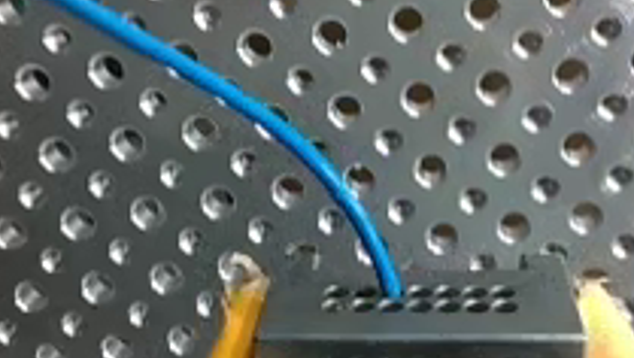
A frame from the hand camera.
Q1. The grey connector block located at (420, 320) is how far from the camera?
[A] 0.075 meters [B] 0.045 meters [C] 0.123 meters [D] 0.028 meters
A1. [C]

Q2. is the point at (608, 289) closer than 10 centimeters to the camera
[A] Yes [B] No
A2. [B]

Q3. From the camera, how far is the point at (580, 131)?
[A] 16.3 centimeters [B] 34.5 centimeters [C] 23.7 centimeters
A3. [C]

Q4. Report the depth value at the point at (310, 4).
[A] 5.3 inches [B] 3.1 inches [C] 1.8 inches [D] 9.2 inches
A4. [D]

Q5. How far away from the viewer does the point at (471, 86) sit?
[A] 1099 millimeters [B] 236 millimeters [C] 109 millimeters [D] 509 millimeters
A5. [B]

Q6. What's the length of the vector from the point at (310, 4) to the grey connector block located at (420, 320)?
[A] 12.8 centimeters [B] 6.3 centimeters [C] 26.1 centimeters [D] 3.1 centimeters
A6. [A]

